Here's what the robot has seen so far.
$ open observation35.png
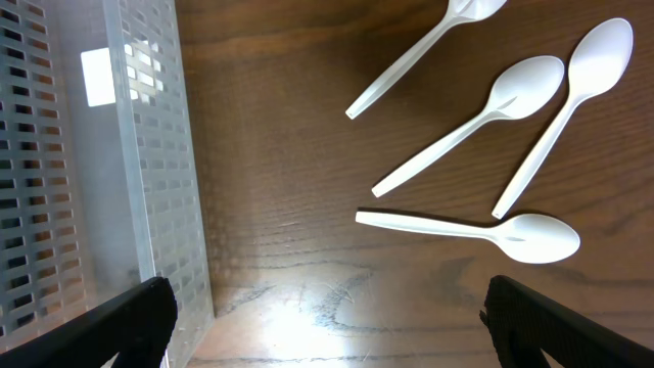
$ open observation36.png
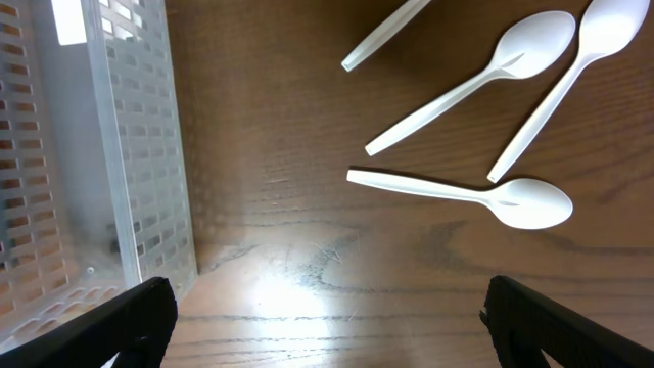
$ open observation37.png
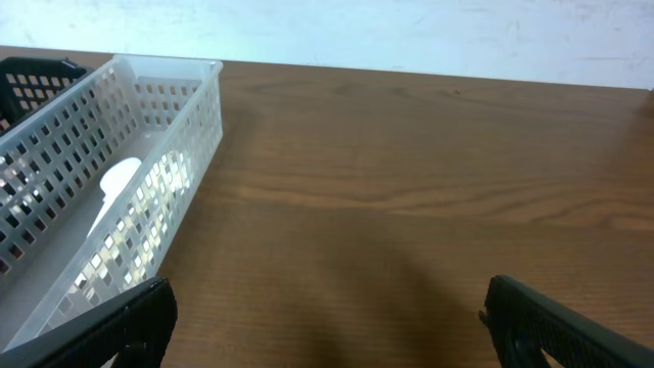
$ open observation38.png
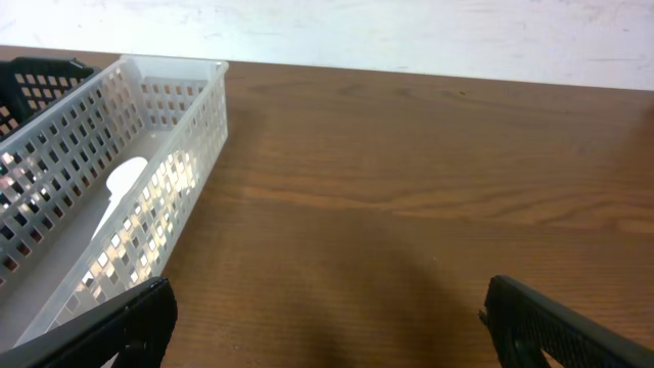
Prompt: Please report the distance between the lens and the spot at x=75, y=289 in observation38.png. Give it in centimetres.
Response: Around 15.9 centimetres.

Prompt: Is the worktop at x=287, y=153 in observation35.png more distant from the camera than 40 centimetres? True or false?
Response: false

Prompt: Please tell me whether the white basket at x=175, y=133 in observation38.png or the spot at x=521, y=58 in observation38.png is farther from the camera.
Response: The spot at x=521, y=58 in observation38.png.

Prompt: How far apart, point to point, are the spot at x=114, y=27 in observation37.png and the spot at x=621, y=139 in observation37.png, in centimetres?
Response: approx 79.9 centimetres

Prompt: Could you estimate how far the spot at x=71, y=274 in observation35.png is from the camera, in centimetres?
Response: Roughly 26.2 centimetres.

